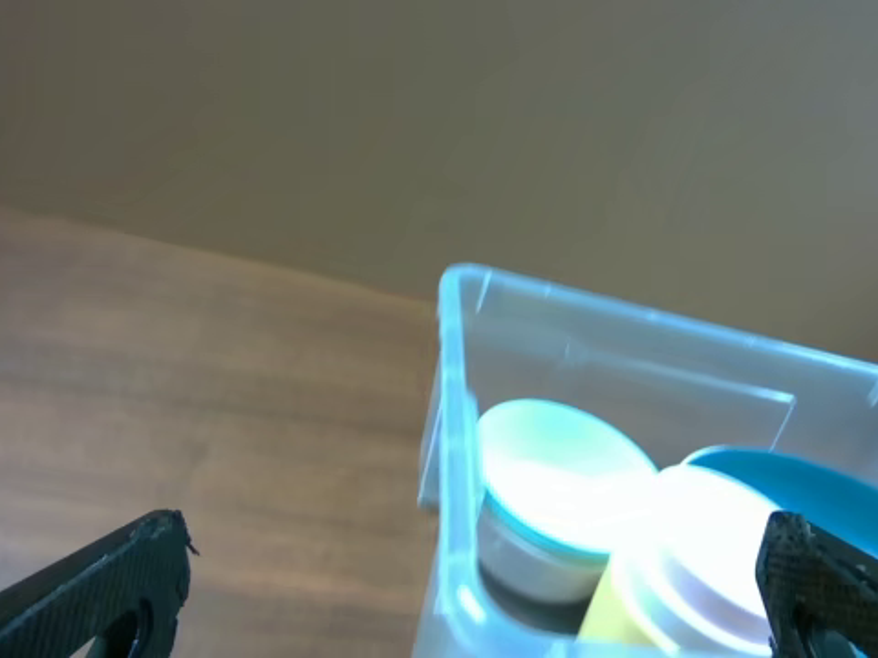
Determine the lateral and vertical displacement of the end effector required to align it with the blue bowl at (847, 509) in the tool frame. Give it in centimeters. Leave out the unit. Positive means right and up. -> 25.4, -21.5
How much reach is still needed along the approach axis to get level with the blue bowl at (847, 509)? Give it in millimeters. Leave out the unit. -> 239
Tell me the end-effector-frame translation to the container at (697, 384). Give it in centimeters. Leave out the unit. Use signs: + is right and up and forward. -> 16.3, -15.7, 30.6
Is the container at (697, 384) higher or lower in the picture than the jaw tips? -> higher
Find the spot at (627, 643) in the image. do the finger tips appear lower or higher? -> higher
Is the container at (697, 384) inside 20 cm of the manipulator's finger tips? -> no
